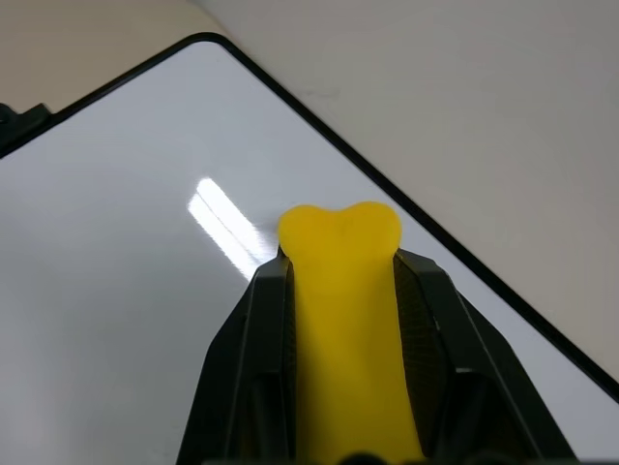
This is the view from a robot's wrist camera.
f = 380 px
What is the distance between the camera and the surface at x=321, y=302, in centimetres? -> 9.2 centimetres
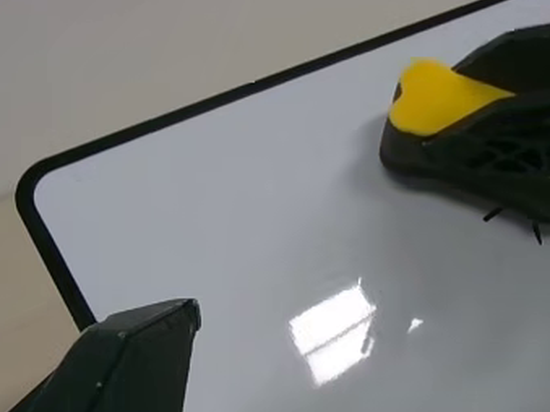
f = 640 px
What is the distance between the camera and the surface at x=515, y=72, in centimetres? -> 18.9 centimetres
